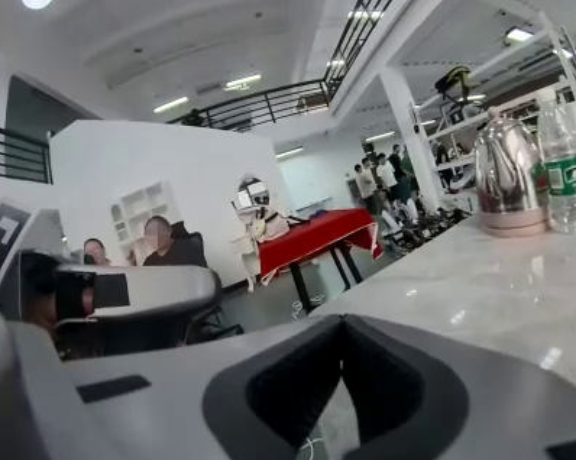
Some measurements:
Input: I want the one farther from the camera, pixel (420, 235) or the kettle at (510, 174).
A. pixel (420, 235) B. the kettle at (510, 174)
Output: A. pixel (420, 235)
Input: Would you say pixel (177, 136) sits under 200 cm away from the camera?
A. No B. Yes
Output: A. No
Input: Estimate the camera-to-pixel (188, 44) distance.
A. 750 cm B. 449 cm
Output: B. 449 cm
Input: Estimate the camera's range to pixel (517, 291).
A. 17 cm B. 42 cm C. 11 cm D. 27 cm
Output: A. 17 cm
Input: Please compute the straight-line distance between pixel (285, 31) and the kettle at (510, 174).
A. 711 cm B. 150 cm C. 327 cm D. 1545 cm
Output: A. 711 cm
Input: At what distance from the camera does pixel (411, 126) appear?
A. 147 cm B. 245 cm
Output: B. 245 cm
